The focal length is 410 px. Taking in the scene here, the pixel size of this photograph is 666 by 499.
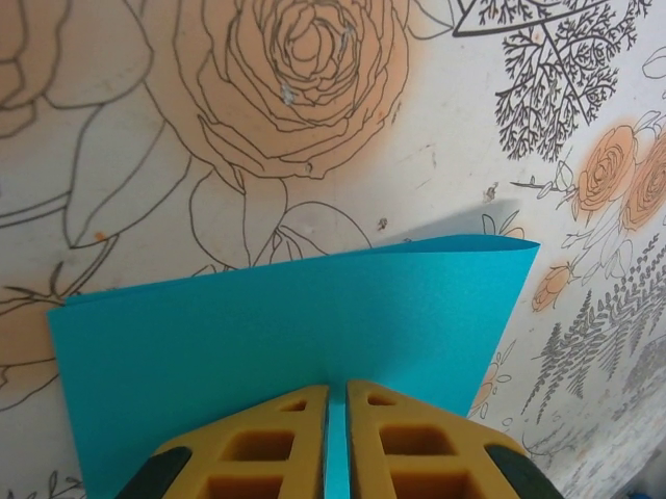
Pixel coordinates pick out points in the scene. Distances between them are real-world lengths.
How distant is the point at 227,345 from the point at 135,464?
0.026 meters

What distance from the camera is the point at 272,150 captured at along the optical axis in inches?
2.39

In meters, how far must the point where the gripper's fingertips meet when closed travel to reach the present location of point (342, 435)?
0.009

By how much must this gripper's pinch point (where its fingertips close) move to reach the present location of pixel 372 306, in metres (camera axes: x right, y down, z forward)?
(0.007, -0.023, -0.009)

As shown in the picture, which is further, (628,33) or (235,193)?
(628,33)

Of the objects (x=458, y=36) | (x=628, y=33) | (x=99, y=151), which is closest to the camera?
(x=99, y=151)

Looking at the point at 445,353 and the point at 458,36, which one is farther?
the point at 445,353

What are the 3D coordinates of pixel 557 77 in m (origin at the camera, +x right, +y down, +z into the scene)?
(0.050, -0.038, 0.089)

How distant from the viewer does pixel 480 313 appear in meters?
0.104

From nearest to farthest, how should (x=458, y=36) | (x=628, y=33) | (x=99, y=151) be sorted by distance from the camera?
(x=99, y=151) → (x=458, y=36) → (x=628, y=33)

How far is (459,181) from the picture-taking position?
0.283 ft

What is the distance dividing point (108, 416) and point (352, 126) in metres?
0.060

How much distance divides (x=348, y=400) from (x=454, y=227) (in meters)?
0.044

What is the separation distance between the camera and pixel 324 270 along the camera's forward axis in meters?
0.075

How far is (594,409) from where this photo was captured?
0.245 m

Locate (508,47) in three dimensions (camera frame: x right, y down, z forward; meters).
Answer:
(0.034, -0.039, 0.077)

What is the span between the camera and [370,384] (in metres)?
0.089

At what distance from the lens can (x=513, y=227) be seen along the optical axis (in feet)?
0.347

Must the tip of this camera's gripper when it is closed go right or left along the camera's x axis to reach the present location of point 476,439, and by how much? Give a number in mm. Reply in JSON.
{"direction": "right", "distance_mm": 21}

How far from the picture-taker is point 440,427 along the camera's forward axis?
2.70 inches

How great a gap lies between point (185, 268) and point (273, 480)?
0.033 m

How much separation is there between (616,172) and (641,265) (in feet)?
0.249

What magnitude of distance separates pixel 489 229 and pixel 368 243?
0.124ft

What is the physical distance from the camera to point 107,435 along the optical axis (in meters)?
0.065

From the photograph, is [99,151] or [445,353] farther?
[445,353]

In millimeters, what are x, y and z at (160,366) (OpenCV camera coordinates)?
(-27, 19, 65)

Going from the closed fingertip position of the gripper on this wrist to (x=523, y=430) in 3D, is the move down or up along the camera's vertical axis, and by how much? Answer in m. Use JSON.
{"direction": "down", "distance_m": 0.049}
